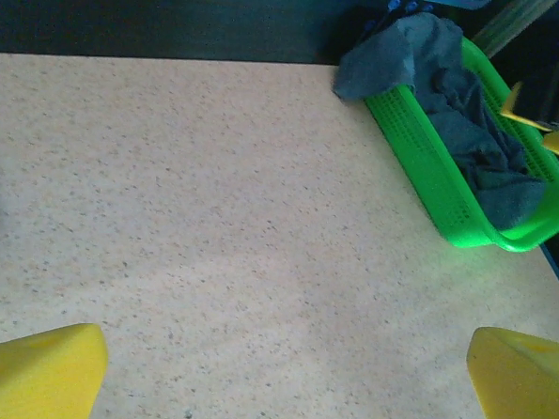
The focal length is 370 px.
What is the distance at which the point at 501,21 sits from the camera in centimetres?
64.0

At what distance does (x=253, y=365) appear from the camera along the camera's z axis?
37.0cm

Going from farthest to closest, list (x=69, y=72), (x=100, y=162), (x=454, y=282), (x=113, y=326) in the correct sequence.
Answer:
(x=454, y=282) → (x=69, y=72) → (x=100, y=162) → (x=113, y=326)

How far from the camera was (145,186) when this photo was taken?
403 mm

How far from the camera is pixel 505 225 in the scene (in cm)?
53.6

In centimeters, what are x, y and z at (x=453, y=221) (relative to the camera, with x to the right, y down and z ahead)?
(24.6, 1.7, 51.4)

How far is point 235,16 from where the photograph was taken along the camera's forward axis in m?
0.465

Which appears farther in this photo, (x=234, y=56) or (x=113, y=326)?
(x=234, y=56)

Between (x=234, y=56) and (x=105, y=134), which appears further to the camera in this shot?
(x=234, y=56)

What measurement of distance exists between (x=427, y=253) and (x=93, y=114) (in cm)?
47.6

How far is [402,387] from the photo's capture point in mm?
425

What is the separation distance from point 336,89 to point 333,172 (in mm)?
157

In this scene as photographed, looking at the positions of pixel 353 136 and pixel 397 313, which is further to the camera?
pixel 353 136

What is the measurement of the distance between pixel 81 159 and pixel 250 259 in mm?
212

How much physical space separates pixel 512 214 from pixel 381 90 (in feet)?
0.876

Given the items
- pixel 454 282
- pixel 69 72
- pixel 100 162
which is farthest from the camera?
pixel 454 282

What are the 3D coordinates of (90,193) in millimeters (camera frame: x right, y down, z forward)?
(-195, -16, 376)

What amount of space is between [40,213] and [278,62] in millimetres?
395

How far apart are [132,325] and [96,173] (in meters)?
0.164

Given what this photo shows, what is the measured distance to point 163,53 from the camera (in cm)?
47.8

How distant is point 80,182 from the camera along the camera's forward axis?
1.237 feet

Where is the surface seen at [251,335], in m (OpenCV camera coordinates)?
(-0.029, 0.132, 0.381)

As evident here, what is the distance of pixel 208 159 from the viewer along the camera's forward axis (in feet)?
1.472
